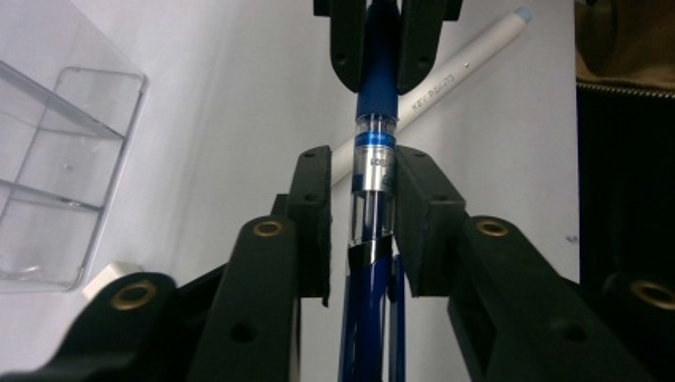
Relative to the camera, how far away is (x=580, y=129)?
0.195 metres

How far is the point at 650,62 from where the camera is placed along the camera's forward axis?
0.200 m

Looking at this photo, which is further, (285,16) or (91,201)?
(285,16)

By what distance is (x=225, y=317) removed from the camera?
4.8 cm

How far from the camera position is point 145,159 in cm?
19.2

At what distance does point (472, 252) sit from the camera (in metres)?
0.061

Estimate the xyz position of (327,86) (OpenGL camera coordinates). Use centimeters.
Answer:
(-0.6, 5.9, -19.4)

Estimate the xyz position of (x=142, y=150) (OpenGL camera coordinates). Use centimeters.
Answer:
(-11.0, 2.3, -19.3)

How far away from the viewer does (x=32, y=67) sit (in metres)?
0.136

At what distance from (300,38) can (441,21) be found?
136mm

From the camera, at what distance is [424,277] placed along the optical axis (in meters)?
0.073

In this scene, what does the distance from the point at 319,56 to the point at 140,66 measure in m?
0.109

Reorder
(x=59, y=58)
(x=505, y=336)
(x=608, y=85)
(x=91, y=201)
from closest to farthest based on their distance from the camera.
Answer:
1. (x=505, y=336)
2. (x=59, y=58)
3. (x=91, y=201)
4. (x=608, y=85)

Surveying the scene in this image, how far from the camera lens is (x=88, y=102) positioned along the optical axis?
0.164m

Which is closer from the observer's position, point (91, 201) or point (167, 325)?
point (167, 325)

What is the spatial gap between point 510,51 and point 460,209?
164mm

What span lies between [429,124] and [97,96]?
0.168 m

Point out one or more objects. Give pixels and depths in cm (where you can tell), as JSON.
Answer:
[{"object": "clear divided box", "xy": [58, 177]}, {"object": "white marker", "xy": [446, 83], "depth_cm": 17.7}]
